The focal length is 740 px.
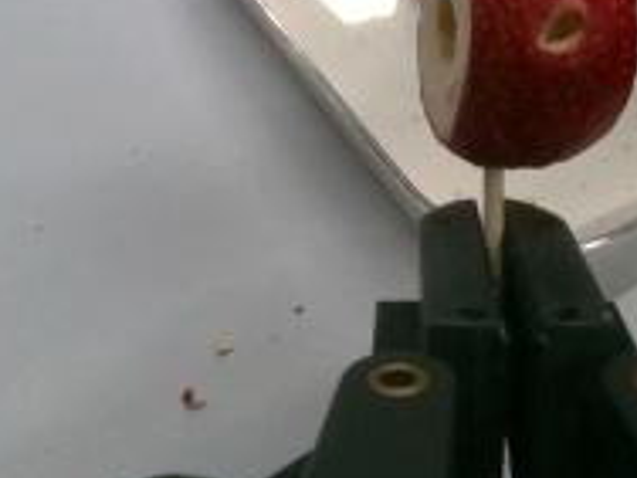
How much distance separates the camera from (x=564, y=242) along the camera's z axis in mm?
83

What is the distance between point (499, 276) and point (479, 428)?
0.78 inches

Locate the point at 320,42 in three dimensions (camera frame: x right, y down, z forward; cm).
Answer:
(0.1, -5.1, 19.0)

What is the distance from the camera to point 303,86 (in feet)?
0.600

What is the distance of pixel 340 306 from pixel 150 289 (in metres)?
0.036

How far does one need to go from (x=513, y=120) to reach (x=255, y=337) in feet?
0.263

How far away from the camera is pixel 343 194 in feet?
0.534

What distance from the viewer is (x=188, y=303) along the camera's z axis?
144mm

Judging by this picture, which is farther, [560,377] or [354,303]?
[354,303]

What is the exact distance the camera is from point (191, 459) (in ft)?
0.413

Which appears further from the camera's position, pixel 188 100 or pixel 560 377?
pixel 188 100

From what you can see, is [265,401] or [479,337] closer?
[479,337]

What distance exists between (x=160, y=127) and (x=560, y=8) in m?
0.120

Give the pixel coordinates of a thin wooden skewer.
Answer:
(492, 198)

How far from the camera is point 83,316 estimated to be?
14.1cm

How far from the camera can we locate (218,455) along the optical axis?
0.415 ft

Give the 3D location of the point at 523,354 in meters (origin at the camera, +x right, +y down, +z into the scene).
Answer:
(0.021, 0.012, 0.075)

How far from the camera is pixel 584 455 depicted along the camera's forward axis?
0.068 meters
